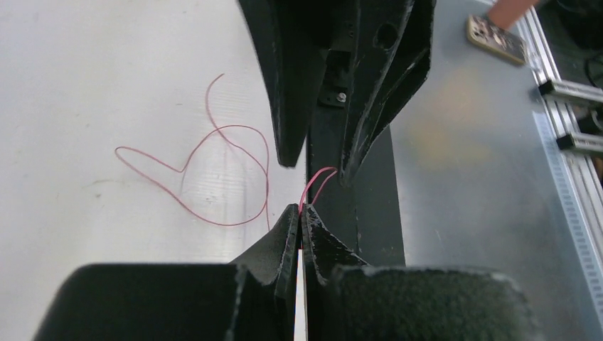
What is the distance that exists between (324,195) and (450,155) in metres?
0.24

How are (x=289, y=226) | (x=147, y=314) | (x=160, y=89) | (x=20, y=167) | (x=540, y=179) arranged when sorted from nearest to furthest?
(x=147, y=314) → (x=289, y=226) → (x=20, y=167) → (x=160, y=89) → (x=540, y=179)

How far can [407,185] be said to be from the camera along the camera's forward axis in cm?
45.5

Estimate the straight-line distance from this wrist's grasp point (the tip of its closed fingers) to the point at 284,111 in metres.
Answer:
0.05

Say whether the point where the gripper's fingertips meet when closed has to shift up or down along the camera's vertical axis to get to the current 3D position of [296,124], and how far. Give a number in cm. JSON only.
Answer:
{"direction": "up", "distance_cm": 4.6}

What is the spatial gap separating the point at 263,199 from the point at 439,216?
26.2 centimetres

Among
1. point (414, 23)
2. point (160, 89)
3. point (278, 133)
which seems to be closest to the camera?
point (414, 23)

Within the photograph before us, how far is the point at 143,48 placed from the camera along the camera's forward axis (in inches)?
15.64

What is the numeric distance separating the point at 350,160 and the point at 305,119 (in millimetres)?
41

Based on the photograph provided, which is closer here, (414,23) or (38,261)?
(414,23)

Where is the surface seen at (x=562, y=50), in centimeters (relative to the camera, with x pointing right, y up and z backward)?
(227.5, 108.8, -269.5)

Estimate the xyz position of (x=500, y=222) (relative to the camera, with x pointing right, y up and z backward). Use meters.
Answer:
(0.309, -0.077, -0.486)

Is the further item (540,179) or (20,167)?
(540,179)

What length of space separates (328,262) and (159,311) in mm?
53

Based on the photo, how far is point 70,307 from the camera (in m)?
0.03

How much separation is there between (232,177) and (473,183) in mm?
382

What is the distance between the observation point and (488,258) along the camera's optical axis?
0.45 metres

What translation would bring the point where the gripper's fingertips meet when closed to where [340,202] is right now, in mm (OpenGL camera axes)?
(47, -20, -260)

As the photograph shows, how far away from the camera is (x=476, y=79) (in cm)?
59.8

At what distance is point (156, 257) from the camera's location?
1.046ft

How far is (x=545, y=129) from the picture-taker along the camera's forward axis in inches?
23.98

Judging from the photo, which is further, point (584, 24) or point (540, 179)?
point (584, 24)

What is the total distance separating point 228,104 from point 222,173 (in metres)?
0.10

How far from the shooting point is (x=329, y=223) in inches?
15.55

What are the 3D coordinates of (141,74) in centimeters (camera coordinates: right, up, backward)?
(-20.6, 12.5, -38.4)

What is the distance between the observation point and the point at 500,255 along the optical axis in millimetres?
464

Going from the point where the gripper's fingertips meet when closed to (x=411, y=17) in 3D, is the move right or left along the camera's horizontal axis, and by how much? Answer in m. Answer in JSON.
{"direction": "right", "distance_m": 0.047}
